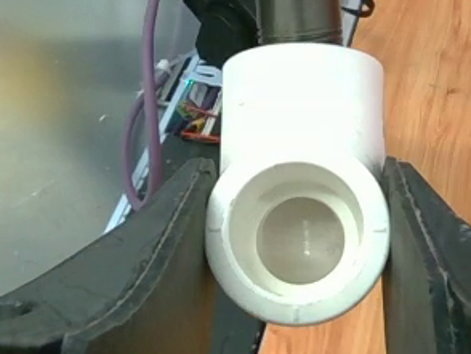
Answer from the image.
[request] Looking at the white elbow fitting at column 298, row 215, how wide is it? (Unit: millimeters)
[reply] 31 mm or so.
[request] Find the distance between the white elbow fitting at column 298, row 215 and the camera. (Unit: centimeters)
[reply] About 13.9 cm from the camera.
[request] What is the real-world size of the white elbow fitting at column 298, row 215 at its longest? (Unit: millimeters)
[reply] It's 57 mm long.
